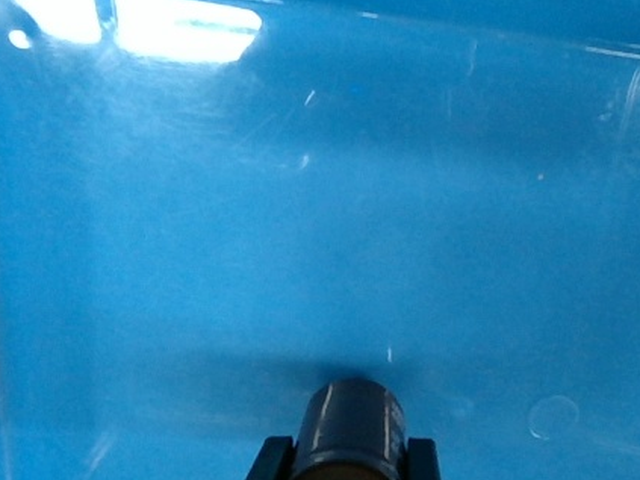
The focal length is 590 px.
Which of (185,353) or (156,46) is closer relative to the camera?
(156,46)

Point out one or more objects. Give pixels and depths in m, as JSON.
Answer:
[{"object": "capacitor", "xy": [345, 465], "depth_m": 0.121}]

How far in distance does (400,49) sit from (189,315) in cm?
9.5

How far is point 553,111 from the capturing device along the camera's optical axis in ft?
0.49

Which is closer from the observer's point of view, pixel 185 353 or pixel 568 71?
pixel 568 71

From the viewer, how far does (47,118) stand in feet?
0.53

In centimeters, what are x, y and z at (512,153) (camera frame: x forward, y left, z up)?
(15.3, -5.1, 2.3)

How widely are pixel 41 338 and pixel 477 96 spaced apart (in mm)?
143

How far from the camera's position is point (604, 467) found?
0.18 metres

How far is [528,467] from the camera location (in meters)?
0.18

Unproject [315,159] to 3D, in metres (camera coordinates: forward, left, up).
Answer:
(0.159, 0.001, 0.021)

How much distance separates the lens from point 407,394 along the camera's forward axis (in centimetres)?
17.7

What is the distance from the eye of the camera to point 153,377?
0.18 metres

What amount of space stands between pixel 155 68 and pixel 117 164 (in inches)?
1.07

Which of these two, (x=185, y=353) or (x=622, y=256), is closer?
(x=622, y=256)

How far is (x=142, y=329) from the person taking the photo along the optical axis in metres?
0.18

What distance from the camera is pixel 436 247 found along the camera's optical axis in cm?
16.3

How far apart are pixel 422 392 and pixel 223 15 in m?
0.12
